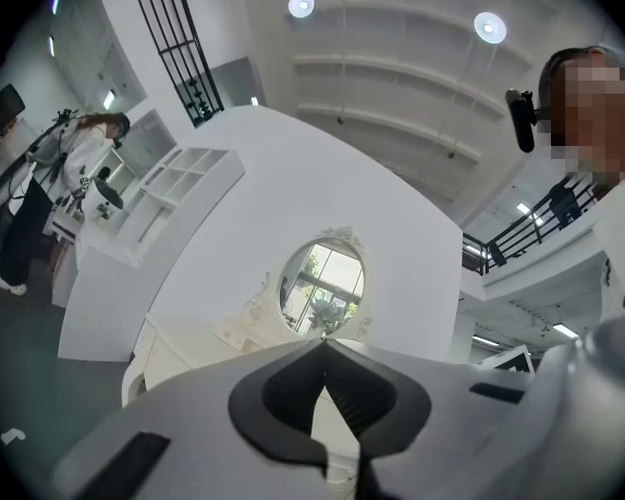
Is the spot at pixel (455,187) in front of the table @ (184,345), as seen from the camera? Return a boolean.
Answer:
false
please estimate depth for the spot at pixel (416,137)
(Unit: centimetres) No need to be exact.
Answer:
~364 centimetres
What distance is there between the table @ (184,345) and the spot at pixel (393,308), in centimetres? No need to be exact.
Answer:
~122 centimetres
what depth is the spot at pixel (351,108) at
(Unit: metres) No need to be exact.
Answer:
~3.85 metres
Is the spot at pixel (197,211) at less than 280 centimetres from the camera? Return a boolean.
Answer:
true
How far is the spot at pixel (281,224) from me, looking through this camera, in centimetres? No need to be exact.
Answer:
~110 centimetres
